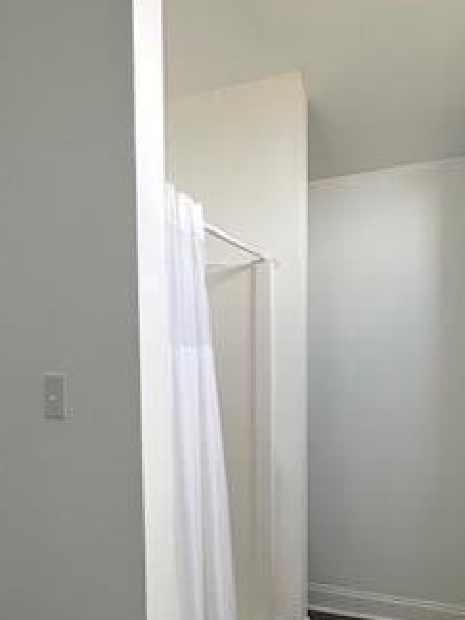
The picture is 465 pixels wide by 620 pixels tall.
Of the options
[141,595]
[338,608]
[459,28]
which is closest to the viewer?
[141,595]

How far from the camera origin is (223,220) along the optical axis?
7.98 ft

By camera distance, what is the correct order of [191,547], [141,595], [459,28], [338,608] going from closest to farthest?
[141,595]
[191,547]
[459,28]
[338,608]

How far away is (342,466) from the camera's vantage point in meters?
2.59

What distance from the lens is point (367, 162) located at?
2.69 meters

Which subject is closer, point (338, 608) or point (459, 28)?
point (459, 28)

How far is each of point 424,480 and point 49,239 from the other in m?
2.04

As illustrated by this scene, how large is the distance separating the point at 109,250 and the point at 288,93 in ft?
4.81

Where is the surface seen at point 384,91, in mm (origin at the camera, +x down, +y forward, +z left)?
(-851, 2332, -624)

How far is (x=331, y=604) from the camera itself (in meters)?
2.49

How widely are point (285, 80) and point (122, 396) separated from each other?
1.71 m

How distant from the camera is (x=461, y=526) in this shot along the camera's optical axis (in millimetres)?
2312

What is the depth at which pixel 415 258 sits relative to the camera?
2.58 metres

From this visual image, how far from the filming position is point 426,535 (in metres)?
2.37

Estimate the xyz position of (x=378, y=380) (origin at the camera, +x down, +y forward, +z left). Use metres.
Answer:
(0.37, 2.58, -0.73)

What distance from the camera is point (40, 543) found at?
1.21m

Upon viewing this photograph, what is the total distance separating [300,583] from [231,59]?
86.4 inches

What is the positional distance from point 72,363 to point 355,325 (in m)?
1.75

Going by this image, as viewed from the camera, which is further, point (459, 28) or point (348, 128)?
point (348, 128)

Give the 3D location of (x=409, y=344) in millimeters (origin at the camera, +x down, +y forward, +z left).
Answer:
(193, 2541, -865)

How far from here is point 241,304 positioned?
7.49ft

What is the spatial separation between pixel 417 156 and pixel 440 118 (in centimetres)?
22
